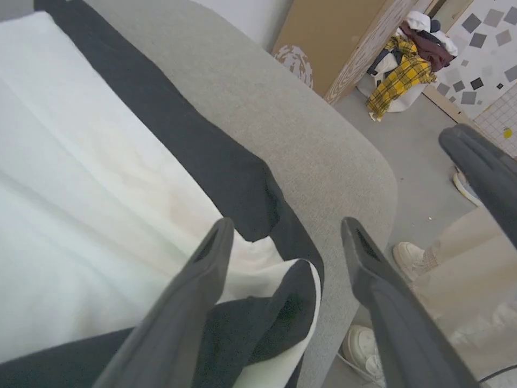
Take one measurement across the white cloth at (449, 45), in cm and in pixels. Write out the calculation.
Actual span ≈ 13.4 cm
Opposite edges: (436, 31), (457, 54)
Apparent span = √((457 - 436)² + (54 - 31)²) = 31 px
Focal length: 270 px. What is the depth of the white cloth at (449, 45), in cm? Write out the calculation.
Distance from the camera = focal length · actual span / apparent span = 270 · 13.4 / 31 = 116.7 cm
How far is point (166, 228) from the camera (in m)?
0.176
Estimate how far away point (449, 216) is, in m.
1.084
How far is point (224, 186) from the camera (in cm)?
22.1
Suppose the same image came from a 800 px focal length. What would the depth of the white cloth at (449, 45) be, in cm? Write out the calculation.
Distance from the camera = focal length · actual span / apparent span = 800 · 13.4 / 31 = 345.8 cm
